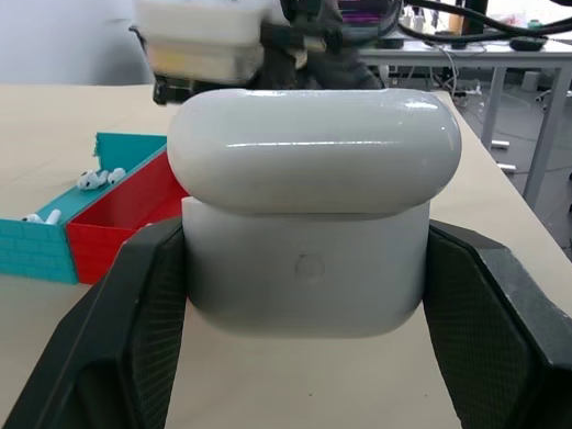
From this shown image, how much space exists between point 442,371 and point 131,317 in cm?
5.8

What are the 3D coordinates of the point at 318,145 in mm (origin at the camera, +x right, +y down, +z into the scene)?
(5, -12, 72)

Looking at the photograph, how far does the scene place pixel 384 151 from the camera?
0.072 m

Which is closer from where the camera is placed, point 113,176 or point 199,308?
point 199,308

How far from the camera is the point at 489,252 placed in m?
0.075

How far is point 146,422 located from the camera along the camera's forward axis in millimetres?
65

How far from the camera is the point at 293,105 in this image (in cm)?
7.6

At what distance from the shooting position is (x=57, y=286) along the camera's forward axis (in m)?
0.231

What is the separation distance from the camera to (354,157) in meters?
0.072

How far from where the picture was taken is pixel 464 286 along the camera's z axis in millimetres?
76

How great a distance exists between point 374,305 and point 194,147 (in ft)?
0.150

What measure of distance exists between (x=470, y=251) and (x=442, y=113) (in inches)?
0.99

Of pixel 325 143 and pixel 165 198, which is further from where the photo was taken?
pixel 165 198

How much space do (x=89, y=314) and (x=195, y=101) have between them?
0.136 feet

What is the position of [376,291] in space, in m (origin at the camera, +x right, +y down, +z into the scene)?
(0.017, 0.015, 0.085)

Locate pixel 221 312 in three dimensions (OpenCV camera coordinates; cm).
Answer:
(-1.3, 2.0, 8.7)

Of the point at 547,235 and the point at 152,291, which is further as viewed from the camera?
the point at 547,235

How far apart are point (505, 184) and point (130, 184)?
0.304 metres

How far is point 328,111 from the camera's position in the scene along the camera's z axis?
75mm

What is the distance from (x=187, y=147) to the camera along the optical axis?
7.5cm
